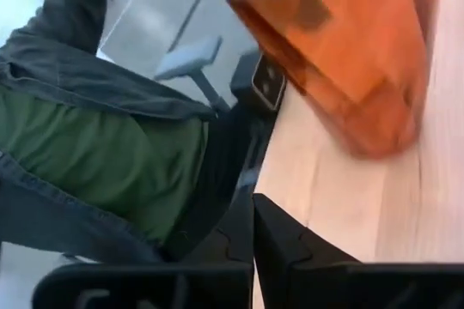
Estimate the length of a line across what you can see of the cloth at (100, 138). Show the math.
True size ≈ 45.5 cm
Edges: (15, 91), (192, 189)
Apparent size = √((192 − 15)² + (189 − 91)²) = 202 px
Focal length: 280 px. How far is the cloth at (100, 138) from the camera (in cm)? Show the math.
Distance = focal length × true size / apparent size = 280 × 45.5 / 202 = 63.1 cm
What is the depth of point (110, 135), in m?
0.688
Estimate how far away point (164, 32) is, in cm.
254.8
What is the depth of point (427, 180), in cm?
17.9
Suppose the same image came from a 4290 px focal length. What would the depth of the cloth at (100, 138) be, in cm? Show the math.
Distance = focal length × true size / apparent size = 4290 × 45.5 / 202 = 966.3 cm
